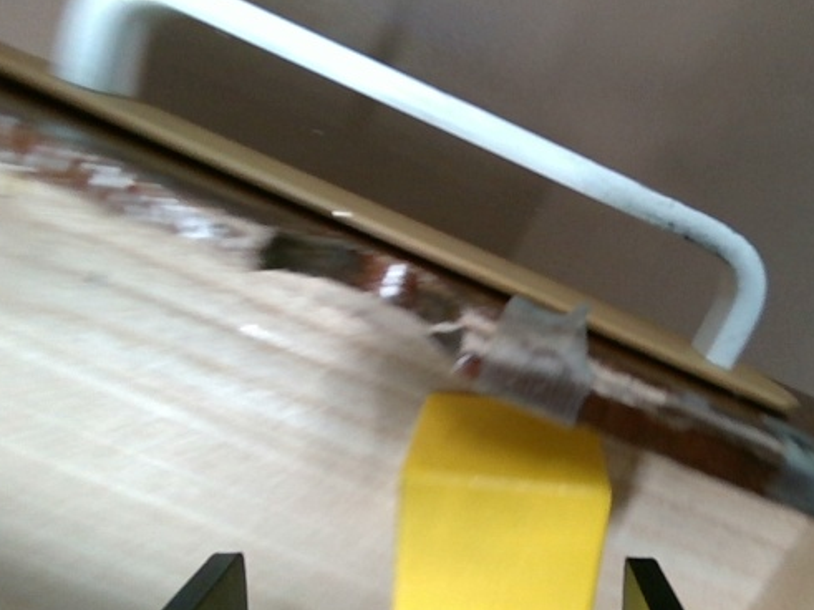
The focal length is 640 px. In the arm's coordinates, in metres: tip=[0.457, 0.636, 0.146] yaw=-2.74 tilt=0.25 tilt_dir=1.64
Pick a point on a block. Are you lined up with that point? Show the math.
Block: at (506, 494)
Where the gripper would land: (446, 547)
Gap right in the picture: about 0.016 m
Gap up in the picture: about 0.018 m
Picture right, in the arm's axes = (cos(yaw), sin(yaw)) = (cos(-2.74), sin(-2.74)) = (-0.920, -0.391)
Picture up, in the arm's axes = (-sin(yaw), cos(yaw)) = (0.391, -0.920)
Move = gap right * picture right + gap up * picture up = 0.016 * (-0.920, -0.391) + 0.018 * (0.391, -0.920) = (-0.008, -0.023) m
Goal = tip + move = (0.457, 0.636) + (-0.008, -0.023) = (0.449, 0.613) m
Distance to move = sqrt((-0.008)^2 + (-0.023)^2) = 0.024 m
Lined up (within 0.02 m)? 0.024 >= 0.02, so no
